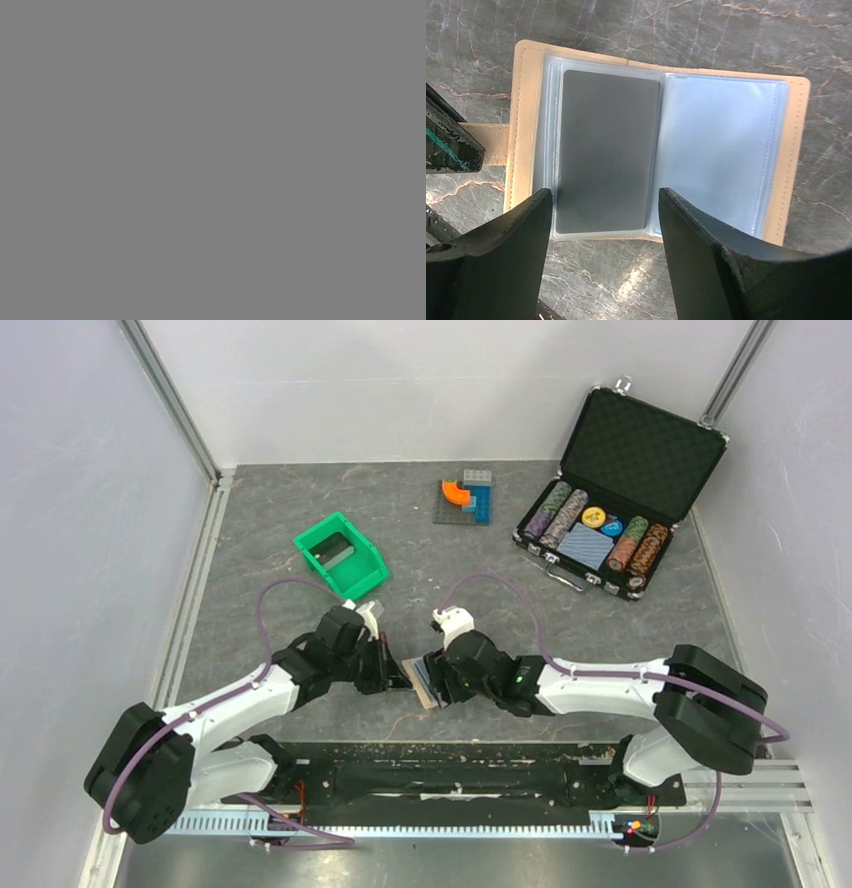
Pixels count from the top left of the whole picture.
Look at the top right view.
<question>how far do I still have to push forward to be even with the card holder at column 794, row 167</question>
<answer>1.5 centimetres</answer>
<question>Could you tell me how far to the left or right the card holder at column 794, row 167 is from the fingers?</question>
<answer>10.4 centimetres to the right</answer>
